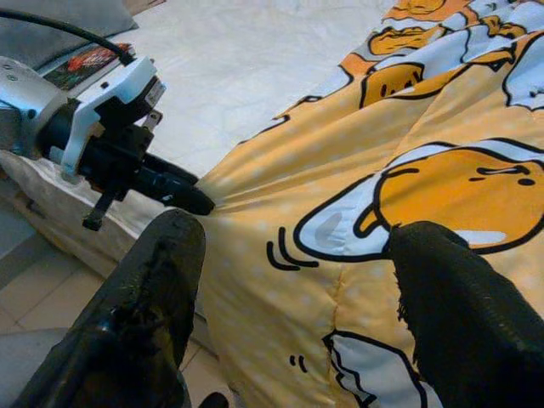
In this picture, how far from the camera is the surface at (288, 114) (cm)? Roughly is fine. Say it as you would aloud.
Thirty-seven centimetres

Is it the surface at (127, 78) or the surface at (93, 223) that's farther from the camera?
The surface at (93, 223)

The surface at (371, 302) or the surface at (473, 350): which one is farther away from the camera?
The surface at (371, 302)

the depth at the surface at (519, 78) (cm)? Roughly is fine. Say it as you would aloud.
Forty centimetres

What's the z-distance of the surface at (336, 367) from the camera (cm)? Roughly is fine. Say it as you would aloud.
Thirty-three centimetres

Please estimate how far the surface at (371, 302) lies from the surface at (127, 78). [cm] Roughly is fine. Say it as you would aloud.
Twenty-five centimetres

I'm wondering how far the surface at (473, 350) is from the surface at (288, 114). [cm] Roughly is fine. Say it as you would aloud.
Thirty-three centimetres

